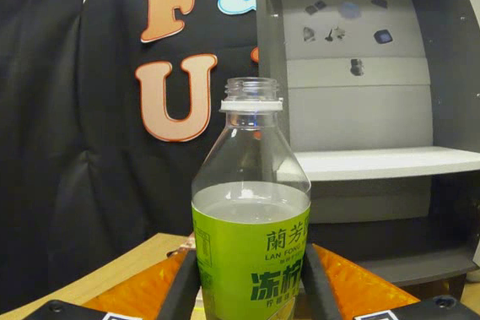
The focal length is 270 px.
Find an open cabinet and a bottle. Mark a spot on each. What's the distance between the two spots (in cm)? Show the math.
Open cabinet: at (376, 75), depth ≈ 58.8 cm
Bottle: at (251, 227), depth ≈ 10.6 cm
Offset across the image ≈ 36.1 cm
Depth offset = 58.8 - 10.6 = 48.2 cm
Distance = √(offset across the image² + depth offset²) = √(36.1² + 48.2²) = 60.2 cm
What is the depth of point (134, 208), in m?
0.961
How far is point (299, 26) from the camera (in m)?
0.639
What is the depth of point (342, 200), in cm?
57.8
